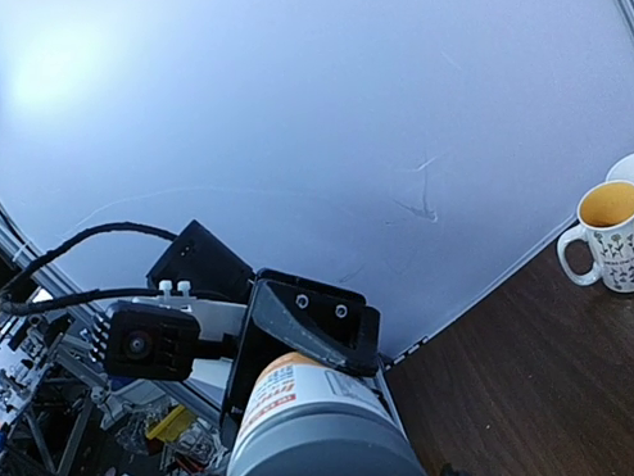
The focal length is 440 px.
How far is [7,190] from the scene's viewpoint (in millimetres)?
546

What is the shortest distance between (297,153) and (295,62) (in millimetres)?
125

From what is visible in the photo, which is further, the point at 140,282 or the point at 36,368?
the point at 36,368

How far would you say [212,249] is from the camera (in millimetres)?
290

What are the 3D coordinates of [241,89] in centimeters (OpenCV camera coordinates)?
(-9.9, -19.7, 55.0)

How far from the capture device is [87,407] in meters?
3.530

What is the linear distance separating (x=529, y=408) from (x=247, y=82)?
54.1 centimetres

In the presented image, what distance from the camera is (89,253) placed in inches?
23.58

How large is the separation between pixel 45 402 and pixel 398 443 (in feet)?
14.249

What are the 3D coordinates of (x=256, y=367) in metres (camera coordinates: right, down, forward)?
(-0.032, 0.067, 0.216)

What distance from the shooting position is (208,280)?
0.284 meters

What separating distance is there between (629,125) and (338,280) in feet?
1.964

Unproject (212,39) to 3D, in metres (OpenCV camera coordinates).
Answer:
(-0.136, -0.261, 0.519)

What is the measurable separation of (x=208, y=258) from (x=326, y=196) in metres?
0.349

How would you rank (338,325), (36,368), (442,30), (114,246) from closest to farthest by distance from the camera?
(338,325) < (442,30) < (114,246) < (36,368)

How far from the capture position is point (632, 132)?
0.636 m

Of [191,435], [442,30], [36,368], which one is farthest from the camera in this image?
[36,368]

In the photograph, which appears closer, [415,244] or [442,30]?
[442,30]

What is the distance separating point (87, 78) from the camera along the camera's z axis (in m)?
0.511

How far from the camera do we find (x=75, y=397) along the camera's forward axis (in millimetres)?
3517

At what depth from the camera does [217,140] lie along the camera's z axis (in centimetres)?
57.0

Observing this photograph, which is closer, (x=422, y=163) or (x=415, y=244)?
(x=422, y=163)

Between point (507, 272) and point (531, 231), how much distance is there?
0.089 metres
